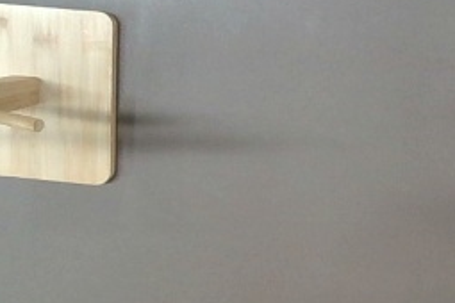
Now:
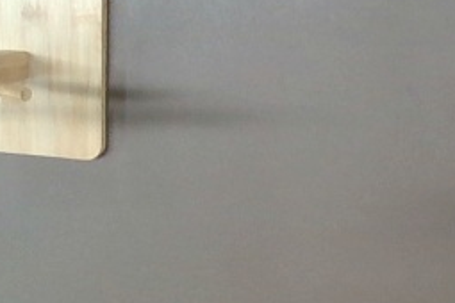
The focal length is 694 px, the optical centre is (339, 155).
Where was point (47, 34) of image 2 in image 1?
[58, 60]
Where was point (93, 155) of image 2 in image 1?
[102, 180]
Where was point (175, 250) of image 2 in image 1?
[183, 274]
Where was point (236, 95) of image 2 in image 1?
[245, 121]
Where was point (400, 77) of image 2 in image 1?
[408, 104]
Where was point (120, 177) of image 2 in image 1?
[129, 201]
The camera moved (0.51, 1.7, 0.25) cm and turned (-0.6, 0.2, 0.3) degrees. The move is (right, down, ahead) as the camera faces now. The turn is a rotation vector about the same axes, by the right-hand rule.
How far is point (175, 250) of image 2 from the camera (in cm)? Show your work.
Match in image 1: (183, 274)
Lens distortion: small
With the camera's turn undone = (183, 274) rotated by (0.6, -0.2, -0.3) degrees = (181, 267)
Shift in y = 267 - 250 = 17 px
Pixels from centre = 267 - 155 = 112 px
Depth = (focal length * move down - pixels from centre * move ahead) / shift = (694 * 1.7 - 112 * 0.25) / 17 = (1179.8 - 28) / 17 = 1151.8 / 17 = 67.8 cm
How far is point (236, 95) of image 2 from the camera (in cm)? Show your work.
Match in image 1: (245, 121)
Lens distortion: small
With the camera's turn undone = (245, 121) rotated by (0.6, -0.2, -0.3) degrees = (242, 114)
Shift in y = 114 - 95 = 19 px
Pixels from centre = 114 - 155 = -41 px
Depth = (focal length * move down - pixels from centre * move ahead) / shift = (694 * 1.7 - (-41) * 0.25) / 19 = (1179.8 - (-10.25)) / 19 = 1190.05 / 19 = 62.6 cm
